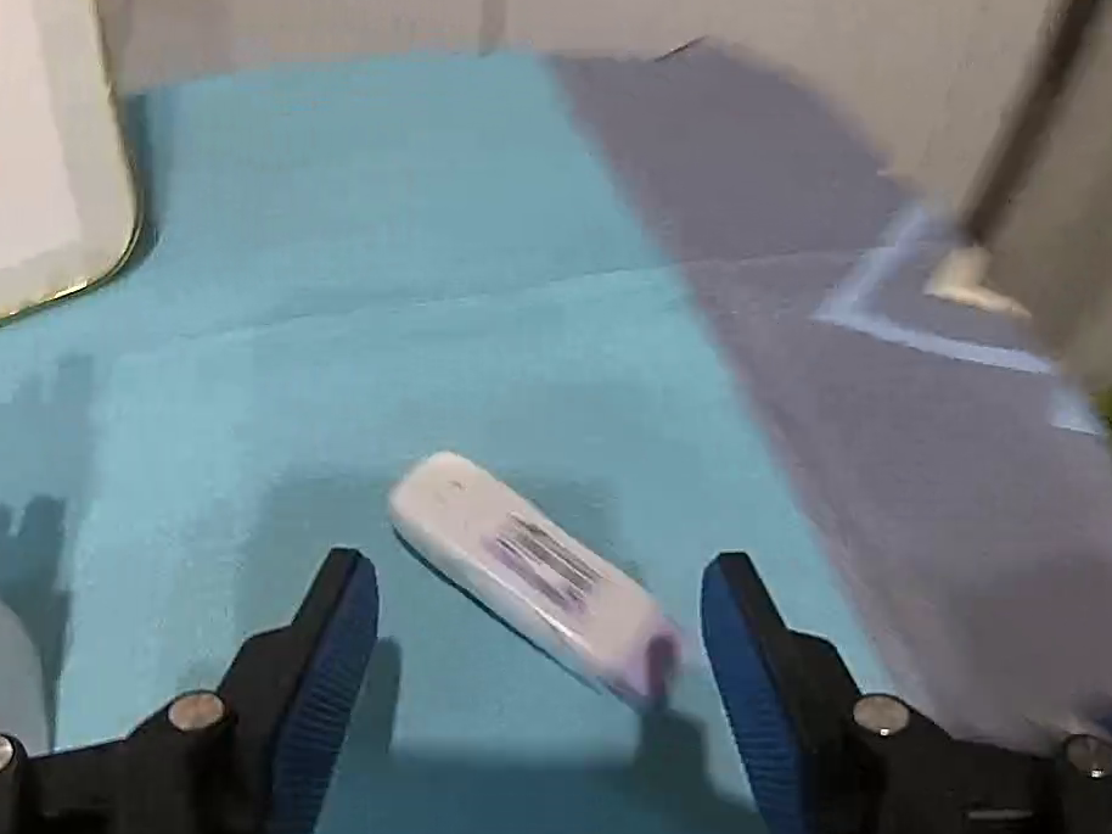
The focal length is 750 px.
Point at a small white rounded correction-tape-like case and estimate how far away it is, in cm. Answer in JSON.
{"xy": [454, 510], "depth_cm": 17.1}
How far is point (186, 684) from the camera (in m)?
0.148
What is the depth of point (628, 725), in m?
0.158
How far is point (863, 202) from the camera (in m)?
0.314
